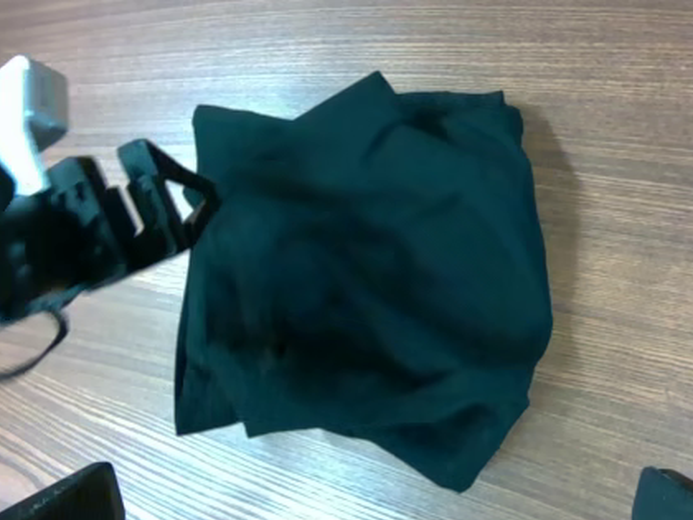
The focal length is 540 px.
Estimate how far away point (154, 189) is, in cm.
29.6
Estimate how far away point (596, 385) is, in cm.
37.0
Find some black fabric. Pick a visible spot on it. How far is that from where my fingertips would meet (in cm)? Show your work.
Where the fingertips would meet: pixel (387, 492), depth: about 9.5 cm
Black fabric: pixel (367, 329), depth: about 39.4 cm
Forward = object depth - fingertip depth = 39.4 - 9.5 = 29.9 cm
Right of the fingertips: about -1.6 cm
Down from the fingertips: about -1.0 cm
Total distance = sqrt(forward^2 + right^2 + down^2) = sqrt(29.9^2 + (-1.6)^2 + (-1.0)^2) = 30.0 cm
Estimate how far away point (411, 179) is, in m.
0.358
